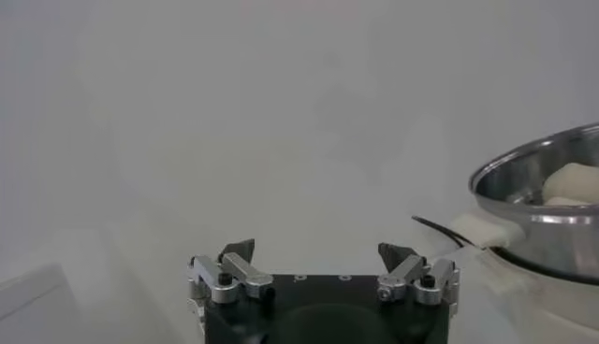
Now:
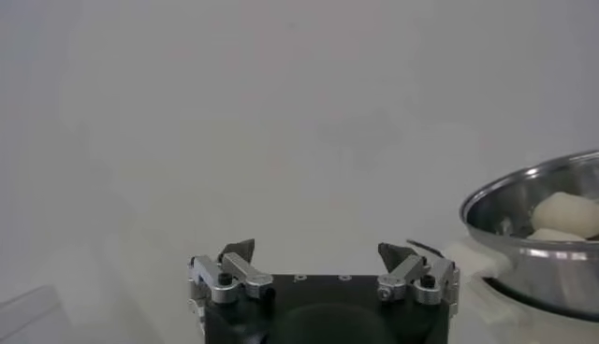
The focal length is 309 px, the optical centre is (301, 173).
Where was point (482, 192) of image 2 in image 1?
[492, 164]
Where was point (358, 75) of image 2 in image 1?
[365, 49]
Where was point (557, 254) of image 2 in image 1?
[570, 219]
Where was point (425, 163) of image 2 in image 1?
[433, 139]
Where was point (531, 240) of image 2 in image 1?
[543, 206]
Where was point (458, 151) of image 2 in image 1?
[466, 127]
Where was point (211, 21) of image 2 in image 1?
out of view
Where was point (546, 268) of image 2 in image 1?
[558, 234]
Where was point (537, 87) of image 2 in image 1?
[551, 58]
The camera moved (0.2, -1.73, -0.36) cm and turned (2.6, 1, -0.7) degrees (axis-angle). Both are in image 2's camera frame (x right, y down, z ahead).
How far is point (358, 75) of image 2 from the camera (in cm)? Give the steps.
Same point in image 1: (365, 49)
Lens distortion: small
With the camera's turn undone = (365, 49) rotated by (-2.6, -1, 0.7) degrees = (360, 66)
Parallax in y = 66 - 75 = -9 px, too small to triangulate
Depth ~ 63.9 cm
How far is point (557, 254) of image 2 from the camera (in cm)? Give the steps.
Same point in image 1: (570, 219)
Lens distortion: small
With the camera's turn undone = (570, 219) rotated by (-2.6, -1, 0.7) degrees = (562, 236)
Parallax in y = 236 - 254 = -18 px
Pixels from centre = 236 - 173 = 63 px
Depth = (focal length * move down - pixels from centre * move ahead) / parallax = (309 * (-1.73) - 63 * (-0.36)) / (-18) = (-534.57 - (-22.68)) / (-18) = -511.89 / (-18) = 28.4 cm
